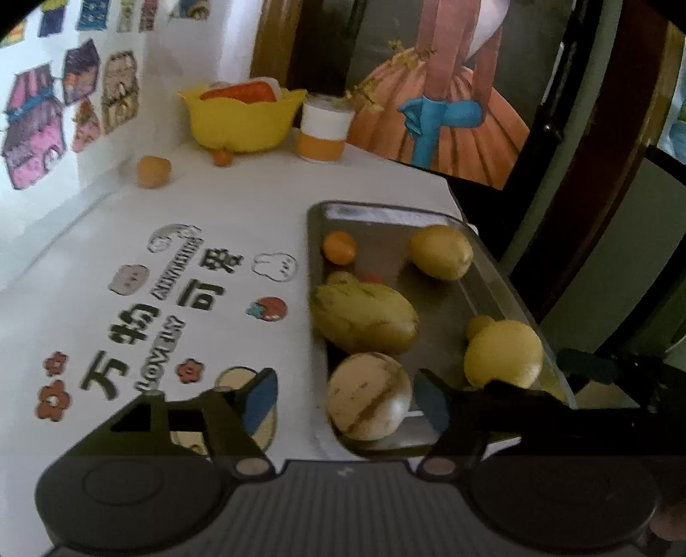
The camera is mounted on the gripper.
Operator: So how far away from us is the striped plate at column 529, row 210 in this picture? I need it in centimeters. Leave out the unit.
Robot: No striped plate visible.
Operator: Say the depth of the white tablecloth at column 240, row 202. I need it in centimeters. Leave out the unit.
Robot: 34.5
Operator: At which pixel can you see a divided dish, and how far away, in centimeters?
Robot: Divided dish not found.
